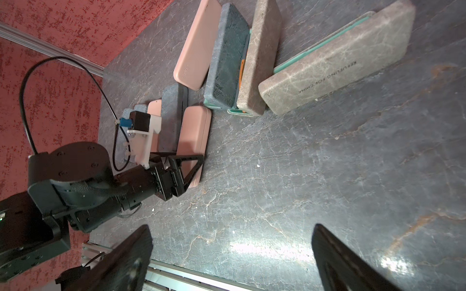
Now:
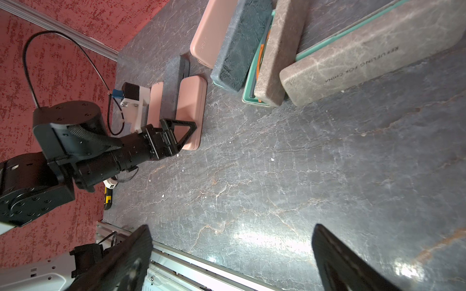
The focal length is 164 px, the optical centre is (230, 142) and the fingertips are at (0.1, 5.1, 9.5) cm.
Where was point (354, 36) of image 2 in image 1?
[318, 53]
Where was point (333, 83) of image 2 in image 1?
[306, 93]
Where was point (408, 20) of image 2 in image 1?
[359, 40]
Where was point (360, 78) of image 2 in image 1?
[328, 88]
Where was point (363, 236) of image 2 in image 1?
[343, 232]
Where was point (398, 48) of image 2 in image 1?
[356, 62]
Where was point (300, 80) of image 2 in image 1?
[277, 92]
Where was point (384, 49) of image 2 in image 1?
[345, 63]
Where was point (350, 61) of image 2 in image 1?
[317, 74]
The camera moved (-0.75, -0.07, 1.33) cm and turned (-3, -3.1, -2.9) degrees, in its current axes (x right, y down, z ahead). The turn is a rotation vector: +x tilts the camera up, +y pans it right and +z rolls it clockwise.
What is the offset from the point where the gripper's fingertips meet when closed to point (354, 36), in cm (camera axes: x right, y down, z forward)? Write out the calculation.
Same point in image 1: (318, 53)
Lens distortion: small
With the camera's turn undone = (318, 53) rotated by (3, 3.1, 2.9) degrees = (338, 44)
Shift in x = 338 − 354 = -16 px
Pixels from centre = 338 − 230 = 108 px
Depth = (focal length × move right − pixels from centre × move ahead) / shift = (164 × (-0.75) − 108 × 1.33) / (-16) = (-123 − 143.64) / (-16) = -266.64 / (-16) = 16.7 cm
Right of the camera ≈ 12.7 cm
Down from the camera ≈ -10.2 cm
Offset = (right, down, depth) − fingertips = (12.7, -10.2, 16.7) − (0.1, 5.1, 9.5) = (12.6, -15.3, 7.2) cm
Between the fingers? no
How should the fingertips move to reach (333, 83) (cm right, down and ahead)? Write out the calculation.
Same point in image 1: (306, 93)
Lens distortion: small
With the camera's turn undone = (306, 93) rotated by (3, 3.1, 2.9) degrees = (321, 86)
Shift in x = 321 − 333 = -12 px
Pixels from centre = 321 − 230 = 91 px
Depth = (focal length × move right − pixels from centre × move ahead) / shift = (164 × (-0.75) − 91 × 1.33) / (-12) = (-123 − 121.03) / (-12) = -244.03 / (-12) = 20.3 cm
Right of the camera ≈ 12.9 cm
Down from the camera ≈ -6.9 cm
Offset = (right, down, depth) − fingertips = (12.9, -6.9, 20.3) − (0.1, 5.1, 9.5) = (12.8, -12.0, 10.8) cm
Between the fingers? no
